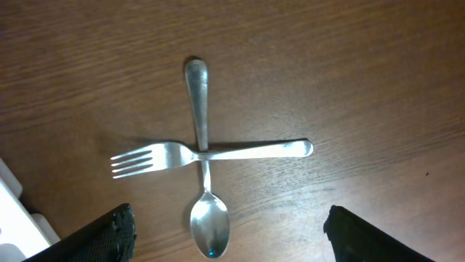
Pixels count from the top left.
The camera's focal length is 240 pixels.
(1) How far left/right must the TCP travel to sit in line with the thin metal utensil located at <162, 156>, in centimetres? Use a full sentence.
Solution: Taken left-right from the claw, the thin metal utensil located at <162, 156> is located 6.2 cm left.
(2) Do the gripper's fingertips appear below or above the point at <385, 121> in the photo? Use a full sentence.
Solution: In the photo, the gripper's fingertips are below the point at <385, 121>.
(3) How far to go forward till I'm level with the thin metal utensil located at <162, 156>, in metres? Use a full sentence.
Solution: The approach depth from the fingertips to the thin metal utensil located at <162, 156> is about 0.111 m.
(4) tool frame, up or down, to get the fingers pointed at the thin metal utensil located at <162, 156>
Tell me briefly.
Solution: Shift down.
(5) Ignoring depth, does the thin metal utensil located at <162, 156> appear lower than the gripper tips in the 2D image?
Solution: No.
